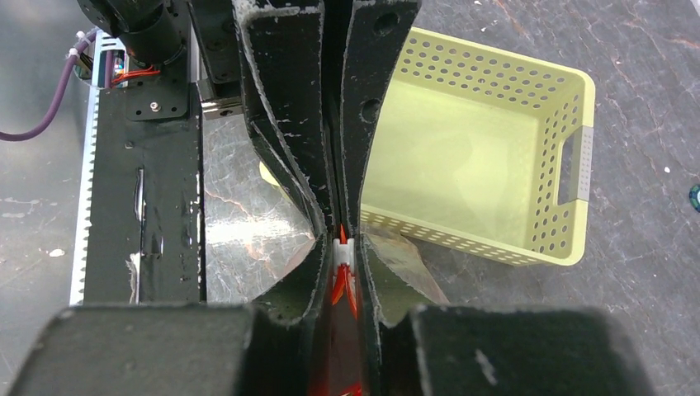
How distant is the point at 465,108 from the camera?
1.451ft

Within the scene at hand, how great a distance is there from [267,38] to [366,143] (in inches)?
2.19

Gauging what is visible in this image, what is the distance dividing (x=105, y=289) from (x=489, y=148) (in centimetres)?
44.5

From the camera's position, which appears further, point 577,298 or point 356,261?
point 577,298

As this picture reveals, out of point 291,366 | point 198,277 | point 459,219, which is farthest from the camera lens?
point 459,219

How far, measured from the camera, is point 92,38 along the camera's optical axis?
446 mm

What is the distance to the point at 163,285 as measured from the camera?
14.15 inches

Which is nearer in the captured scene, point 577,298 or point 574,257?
point 574,257

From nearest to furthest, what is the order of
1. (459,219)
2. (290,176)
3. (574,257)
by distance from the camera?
(290,176) → (574,257) → (459,219)

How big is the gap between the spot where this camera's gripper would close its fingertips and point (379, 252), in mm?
232

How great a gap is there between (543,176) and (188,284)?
0.394m

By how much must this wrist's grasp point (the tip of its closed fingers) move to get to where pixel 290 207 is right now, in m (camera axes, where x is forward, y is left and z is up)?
(0.244, 0.062, 0.008)

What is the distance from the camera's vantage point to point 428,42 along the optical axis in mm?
383

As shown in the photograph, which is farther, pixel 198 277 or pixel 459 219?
pixel 459 219

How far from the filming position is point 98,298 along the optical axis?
1.153 feet

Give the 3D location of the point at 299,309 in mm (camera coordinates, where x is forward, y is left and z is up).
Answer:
(74, 10, -23)

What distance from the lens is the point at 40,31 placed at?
445mm

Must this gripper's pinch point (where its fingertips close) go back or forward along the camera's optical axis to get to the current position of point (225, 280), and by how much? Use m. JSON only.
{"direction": "forward", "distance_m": 0.217}

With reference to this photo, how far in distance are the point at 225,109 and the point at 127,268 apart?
28.3 cm

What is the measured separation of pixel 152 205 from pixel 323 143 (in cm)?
32.8

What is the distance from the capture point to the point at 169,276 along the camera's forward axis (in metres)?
0.363

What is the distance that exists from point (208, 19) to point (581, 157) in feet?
1.152

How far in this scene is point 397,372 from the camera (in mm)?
41

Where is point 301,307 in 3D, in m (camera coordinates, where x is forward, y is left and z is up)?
(0.075, 0.010, -0.023)

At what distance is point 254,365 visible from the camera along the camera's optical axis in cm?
3.3

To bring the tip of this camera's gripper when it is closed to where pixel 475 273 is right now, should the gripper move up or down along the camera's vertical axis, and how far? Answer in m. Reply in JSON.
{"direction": "down", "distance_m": 0.063}

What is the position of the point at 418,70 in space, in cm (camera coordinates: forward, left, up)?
(42.4, -8.3, 15.3)
